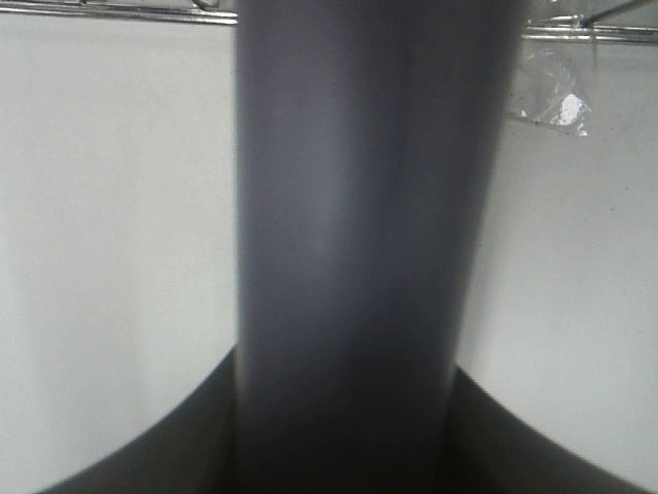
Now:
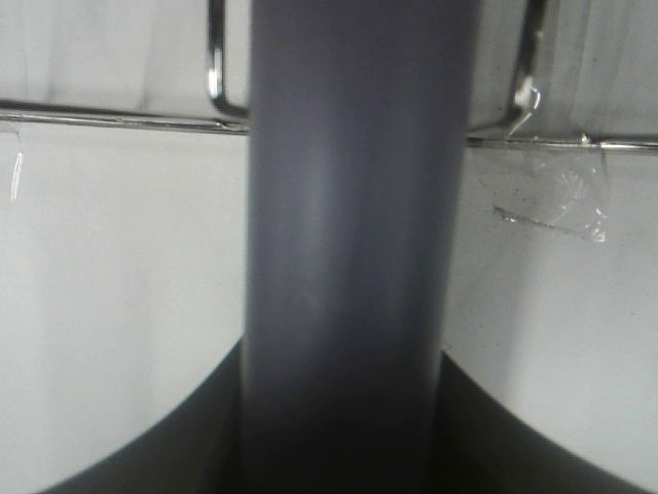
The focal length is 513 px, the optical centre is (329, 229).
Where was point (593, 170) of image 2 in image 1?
[583, 60]
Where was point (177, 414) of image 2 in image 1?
on the gripper
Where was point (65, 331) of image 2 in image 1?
[27, 247]
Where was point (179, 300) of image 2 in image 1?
[152, 209]
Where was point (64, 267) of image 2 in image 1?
[24, 175]
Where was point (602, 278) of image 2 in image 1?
[585, 174]
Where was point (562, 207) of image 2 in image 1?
[549, 101]
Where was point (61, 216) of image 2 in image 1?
[19, 119]
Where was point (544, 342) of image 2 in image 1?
[525, 242]
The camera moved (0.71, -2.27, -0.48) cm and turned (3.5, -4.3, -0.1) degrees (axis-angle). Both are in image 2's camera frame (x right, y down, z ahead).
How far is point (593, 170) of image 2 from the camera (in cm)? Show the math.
Match in image 1: (583, 60)
Lens distortion: small
With the camera's turn undone = (583, 60) rotated by (-3.5, 4.3, 0.1) degrees = (628, 88)
Parallax in y = 88 - 170 = -82 px
Pixels from centre = 88 - 229 = -141 px
Depth = (focal length × move down - pixels from centre × move ahead) / parallax = (513 × (-2.27) - (-141) × (-0.48)) / (-82) = (-1164.51 - 67.68) / (-82) = -1232.19 / (-82) = 15.0 cm
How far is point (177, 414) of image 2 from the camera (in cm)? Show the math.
Match in image 1: it moves with the camera, so can't triangulate
Estimated depth ≈ 8.0 cm
